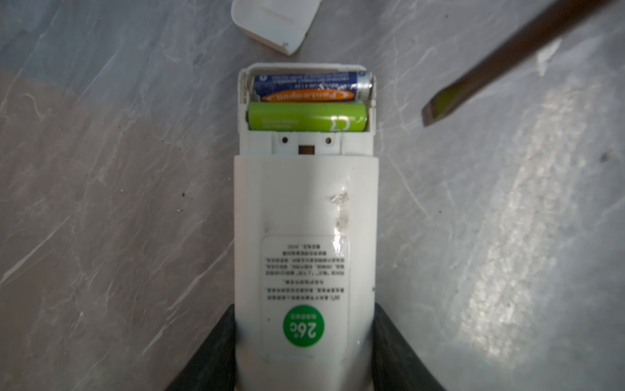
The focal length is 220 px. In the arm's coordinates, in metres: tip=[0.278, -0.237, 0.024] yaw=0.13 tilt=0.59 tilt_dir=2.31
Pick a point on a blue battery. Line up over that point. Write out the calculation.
Blue battery: at (337, 86)
Spot straight below the gripper: (303, 318)
Error right in the picture ≈ 0.017 m
Error up in the picture ≈ 0.087 m
Picture right, in the arm's axes = (cos(yaw), sin(yaw)) = (cos(0.13), sin(0.13)) = (0.992, 0.130)
Picture up, in the arm's axes = (-sin(yaw), cos(yaw)) = (-0.130, 0.992)
Move = error right × picture right + error up × picture up = 0.017 × (0.992, 0.130) + 0.087 × (-0.130, 0.992) = (0.006, 0.089) m
Goal = tip + move = (0.278, -0.237) + (0.006, 0.089) = (0.284, -0.148) m
Length of the move = √(0.006² + 0.089²) = 0.089 m
Lined up before moving (within 0.02 m)? 0.089 ≥ 0.02, so no
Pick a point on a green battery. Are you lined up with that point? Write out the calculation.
Green battery: at (278, 117)
Spot straight below the gripper: (303, 318)
Error right in the picture ≈ -0.002 m
Error up in the picture ≈ 0.076 m
Picture right, in the arm's axes = (cos(yaw), sin(yaw)) = (cos(0.13), sin(0.13)) = (0.992, 0.130)
Picture up, in the arm's axes = (-sin(yaw), cos(yaw)) = (-0.130, 0.992)
Move = error right × picture right + error up × picture up = -0.002 × (0.992, 0.130) + 0.076 × (-0.130, 0.992) = (-0.012, 0.075) m
Goal = tip + move = (0.278, -0.237) + (-0.012, 0.075) = (0.266, -0.162) m
Length of the move = √((-0.012)² + 0.075²) = 0.076 m
Lined up (within 0.02 m)? 0.076 ≥ 0.02, so no
